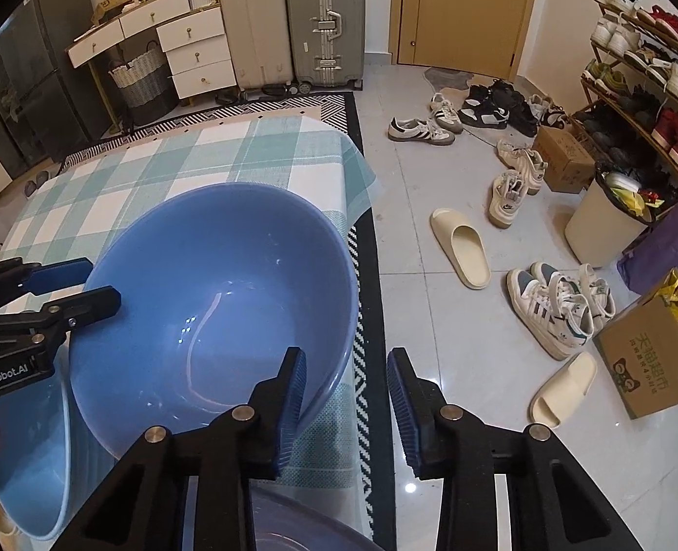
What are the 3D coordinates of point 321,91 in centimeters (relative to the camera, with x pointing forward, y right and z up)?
(141.9, -10.2, 101.0)

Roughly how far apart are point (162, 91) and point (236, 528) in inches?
82.34

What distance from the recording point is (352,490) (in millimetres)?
170

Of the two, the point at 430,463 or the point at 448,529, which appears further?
the point at 430,463

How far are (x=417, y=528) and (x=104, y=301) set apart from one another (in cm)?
70.6

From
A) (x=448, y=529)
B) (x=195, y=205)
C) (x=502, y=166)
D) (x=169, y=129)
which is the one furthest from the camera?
(x=169, y=129)

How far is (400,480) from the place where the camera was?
53.4 cm

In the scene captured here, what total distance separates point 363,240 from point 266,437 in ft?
2.637

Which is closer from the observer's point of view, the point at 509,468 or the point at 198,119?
the point at 509,468

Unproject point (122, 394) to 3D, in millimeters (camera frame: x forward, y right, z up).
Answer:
(142, -138, -74)

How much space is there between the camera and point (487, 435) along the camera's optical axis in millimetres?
68

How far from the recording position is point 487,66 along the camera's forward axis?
163.6cm

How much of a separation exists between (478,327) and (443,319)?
0.100 m

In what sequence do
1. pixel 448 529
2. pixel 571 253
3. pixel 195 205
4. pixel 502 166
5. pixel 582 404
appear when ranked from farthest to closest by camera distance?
pixel 502 166 > pixel 571 253 > pixel 582 404 > pixel 195 205 > pixel 448 529

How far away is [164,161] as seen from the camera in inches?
14.36

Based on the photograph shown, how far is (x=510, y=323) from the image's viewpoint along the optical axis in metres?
0.720

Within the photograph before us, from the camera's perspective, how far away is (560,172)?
919 mm

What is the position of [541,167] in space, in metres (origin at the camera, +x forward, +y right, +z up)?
(0.906, 0.780, 0.423)

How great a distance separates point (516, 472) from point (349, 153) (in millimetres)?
390

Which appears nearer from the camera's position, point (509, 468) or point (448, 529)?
point (448, 529)

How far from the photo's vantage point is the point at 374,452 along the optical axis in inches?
22.28

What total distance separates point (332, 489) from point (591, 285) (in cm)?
83.4

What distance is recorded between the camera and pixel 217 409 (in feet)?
0.568
